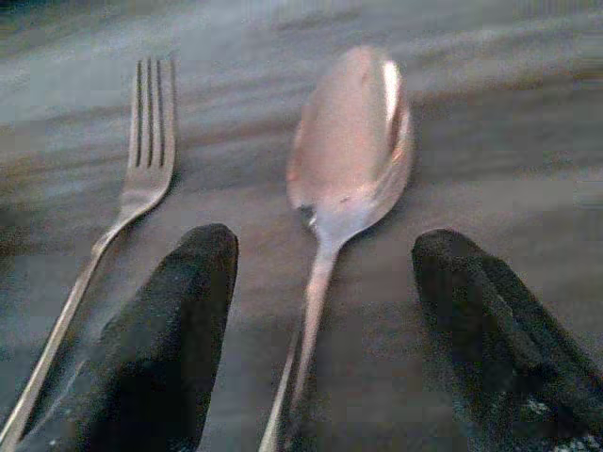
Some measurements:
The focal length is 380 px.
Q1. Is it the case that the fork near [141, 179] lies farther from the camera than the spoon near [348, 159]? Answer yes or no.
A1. yes

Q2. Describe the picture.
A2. A metal fork and a larger spoon lie on a dark, streaky surface, with two black gripper fingers reaching in on either side of the spoon.

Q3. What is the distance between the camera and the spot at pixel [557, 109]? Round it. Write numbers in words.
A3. twelve centimetres

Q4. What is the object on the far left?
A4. It is a metal fork.

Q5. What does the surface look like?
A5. It is a dark greyish-brown surface with streaks like wood grain.

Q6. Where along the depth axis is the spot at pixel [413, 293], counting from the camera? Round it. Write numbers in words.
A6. ten centimetres

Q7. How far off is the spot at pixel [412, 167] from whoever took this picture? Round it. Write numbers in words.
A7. twelve centimetres

